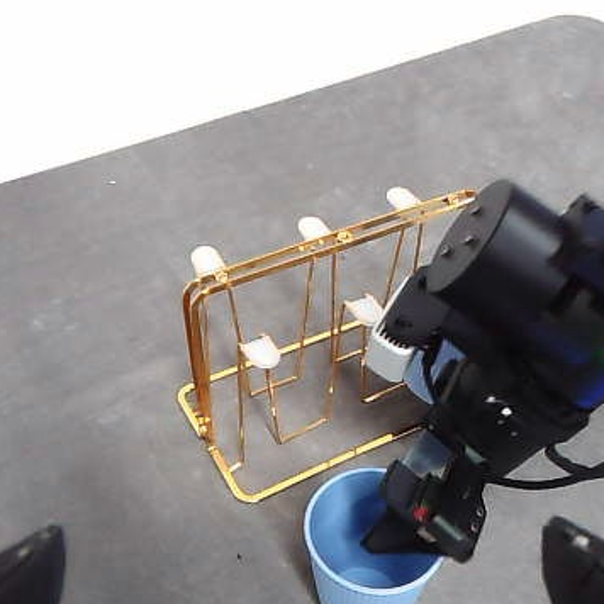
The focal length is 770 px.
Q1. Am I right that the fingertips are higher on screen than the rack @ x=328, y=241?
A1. No

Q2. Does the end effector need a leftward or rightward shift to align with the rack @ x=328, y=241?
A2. Right

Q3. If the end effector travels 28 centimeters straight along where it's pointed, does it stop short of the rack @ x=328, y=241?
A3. Yes

